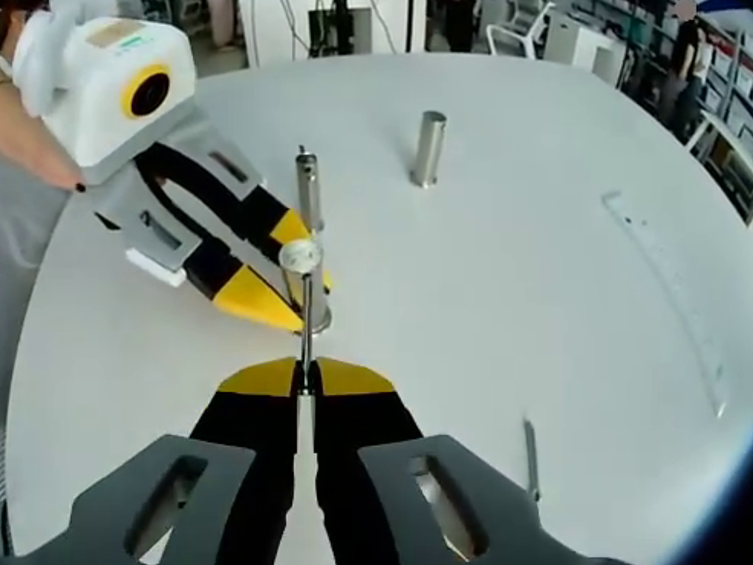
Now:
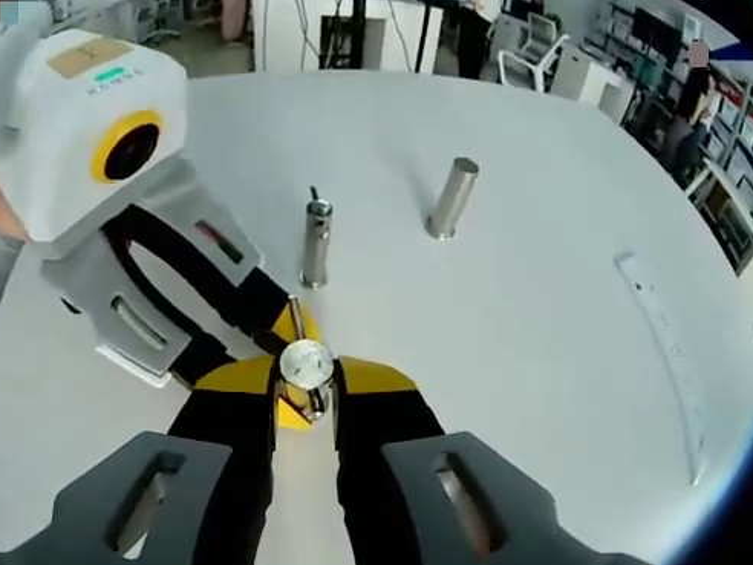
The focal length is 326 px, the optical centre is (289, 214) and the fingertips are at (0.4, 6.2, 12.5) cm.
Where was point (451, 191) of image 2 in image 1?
[425, 142]
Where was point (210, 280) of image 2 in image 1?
[220, 199]
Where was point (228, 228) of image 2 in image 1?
[236, 158]
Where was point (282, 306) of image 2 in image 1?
[280, 216]
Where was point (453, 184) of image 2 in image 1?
[426, 135]
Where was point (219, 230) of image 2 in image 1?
[228, 159]
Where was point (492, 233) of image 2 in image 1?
[471, 179]
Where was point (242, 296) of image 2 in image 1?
[246, 209]
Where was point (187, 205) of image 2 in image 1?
[201, 141]
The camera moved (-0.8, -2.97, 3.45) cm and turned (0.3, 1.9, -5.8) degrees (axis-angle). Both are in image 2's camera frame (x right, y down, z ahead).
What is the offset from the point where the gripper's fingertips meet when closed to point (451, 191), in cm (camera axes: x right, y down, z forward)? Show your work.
In image 1: (425, 142)
Lens distortion: too large to triangulate
Depth ≈ 20.6 cm
Right of the camera ≈ 11.2 cm
Down from the camera ≈ -1.6 cm
Offset = (right, down, depth) − fingertips = (11.2, -1.6, 20.6) − (0.4, 6.2, 12.5) = (10.8, -7.8, 8.1) cm
Is that point where the fingertips would close? no
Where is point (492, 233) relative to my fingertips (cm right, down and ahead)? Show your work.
In image 1: (471, 179)
Lens distortion: too large to triangulate
Depth ≈ 23.5 cm
Right of the camera ≈ 17.0 cm
Down from the camera ≈ 1.6 cm
Offset = (right, down, depth) − fingertips = (17.0, 1.6, 23.5) − (0.4, 6.2, 12.5) = (16.6, -4.6, 11.0) cm
Is that point where the fingertips would close? no
